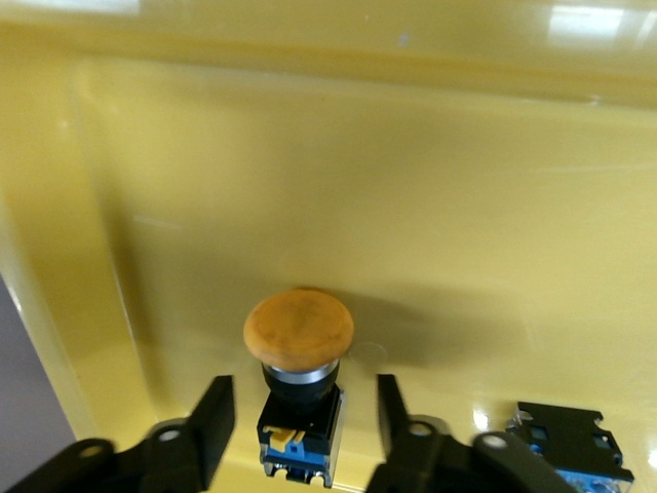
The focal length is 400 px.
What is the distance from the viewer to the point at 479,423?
177 millimetres

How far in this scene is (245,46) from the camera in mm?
108

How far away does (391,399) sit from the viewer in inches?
5.29

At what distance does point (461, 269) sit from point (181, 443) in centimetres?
10.4

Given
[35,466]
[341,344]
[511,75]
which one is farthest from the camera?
[35,466]

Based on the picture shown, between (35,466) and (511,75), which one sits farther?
(35,466)

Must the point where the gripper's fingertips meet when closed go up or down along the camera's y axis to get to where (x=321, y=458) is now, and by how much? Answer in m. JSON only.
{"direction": "down", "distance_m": 0.022}

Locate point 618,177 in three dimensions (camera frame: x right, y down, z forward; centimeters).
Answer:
(8.3, -2.1, 11.4)

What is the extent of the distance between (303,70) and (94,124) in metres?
0.08

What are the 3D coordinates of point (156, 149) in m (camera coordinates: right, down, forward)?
(-0.061, -0.034, 0.138)

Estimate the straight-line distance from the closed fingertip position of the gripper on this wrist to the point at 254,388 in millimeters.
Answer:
42

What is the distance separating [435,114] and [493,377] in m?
0.11

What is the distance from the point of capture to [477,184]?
123 mm

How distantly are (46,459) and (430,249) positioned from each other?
1.021 ft

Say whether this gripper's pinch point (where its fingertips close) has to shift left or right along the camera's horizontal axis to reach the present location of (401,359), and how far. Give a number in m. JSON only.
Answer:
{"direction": "right", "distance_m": 0.041}

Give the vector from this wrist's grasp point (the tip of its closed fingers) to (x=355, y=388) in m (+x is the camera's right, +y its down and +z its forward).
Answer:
(0.022, 0.004, 0.017)

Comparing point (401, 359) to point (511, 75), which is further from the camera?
point (401, 359)

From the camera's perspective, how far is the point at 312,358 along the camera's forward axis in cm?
13.1

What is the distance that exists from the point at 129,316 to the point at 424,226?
0.462ft

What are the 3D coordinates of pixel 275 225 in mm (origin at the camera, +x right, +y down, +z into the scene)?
(-20, -8, 145)

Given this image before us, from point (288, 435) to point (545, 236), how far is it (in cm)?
11.4

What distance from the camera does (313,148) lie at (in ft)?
0.42

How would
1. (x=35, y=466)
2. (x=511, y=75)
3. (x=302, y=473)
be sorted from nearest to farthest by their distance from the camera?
(x=511, y=75) → (x=302, y=473) → (x=35, y=466)

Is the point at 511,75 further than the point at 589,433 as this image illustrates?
No

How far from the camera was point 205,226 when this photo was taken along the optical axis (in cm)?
15.1

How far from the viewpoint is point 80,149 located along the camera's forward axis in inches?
5.59

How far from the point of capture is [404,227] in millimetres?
136
